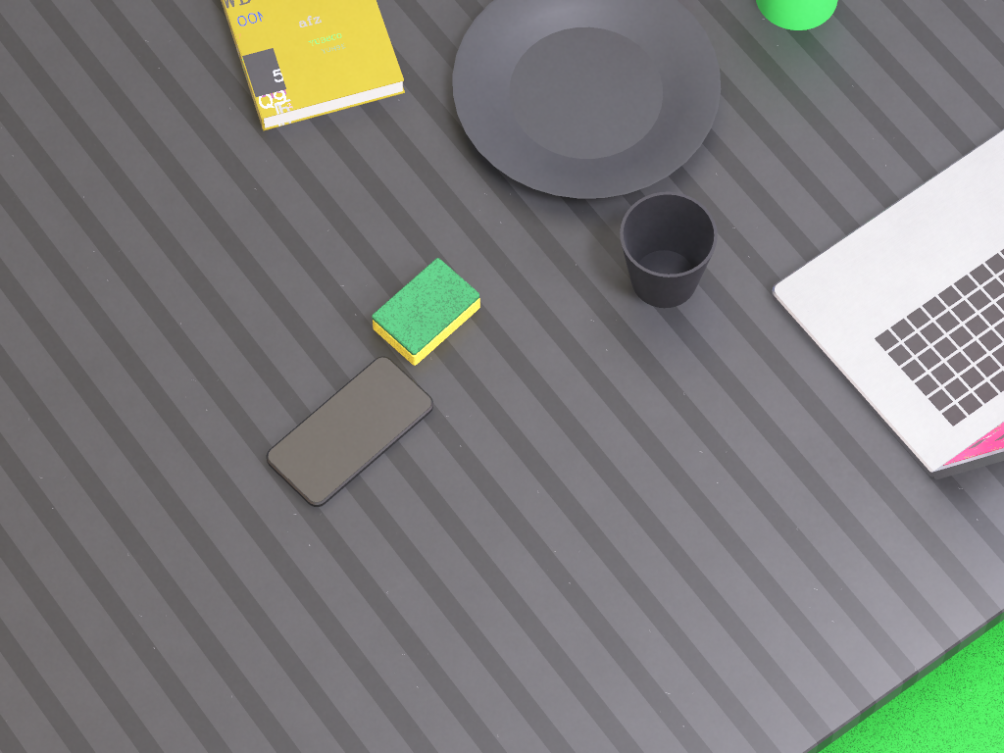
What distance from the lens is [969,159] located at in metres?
2.91

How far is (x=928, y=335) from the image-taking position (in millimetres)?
2823

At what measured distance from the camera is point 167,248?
2878mm

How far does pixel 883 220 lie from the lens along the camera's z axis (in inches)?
113.29

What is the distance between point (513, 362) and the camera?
282.6 cm

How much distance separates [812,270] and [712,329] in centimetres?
11.0

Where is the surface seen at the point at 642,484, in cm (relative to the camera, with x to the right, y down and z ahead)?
(12.7, 9.7, 277.1)

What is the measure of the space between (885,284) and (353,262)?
1.622 feet

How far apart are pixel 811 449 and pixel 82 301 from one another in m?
0.69

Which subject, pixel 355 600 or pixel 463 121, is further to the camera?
pixel 463 121

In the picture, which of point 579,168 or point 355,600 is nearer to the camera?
point 355,600

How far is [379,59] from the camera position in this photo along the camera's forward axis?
9.656 ft

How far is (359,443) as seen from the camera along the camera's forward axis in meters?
2.78

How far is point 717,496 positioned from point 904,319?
24.7 centimetres

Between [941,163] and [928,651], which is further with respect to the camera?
[941,163]

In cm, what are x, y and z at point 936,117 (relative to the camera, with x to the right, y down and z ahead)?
(41.5, -24.8, 294.1)

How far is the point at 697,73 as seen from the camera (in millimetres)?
2944
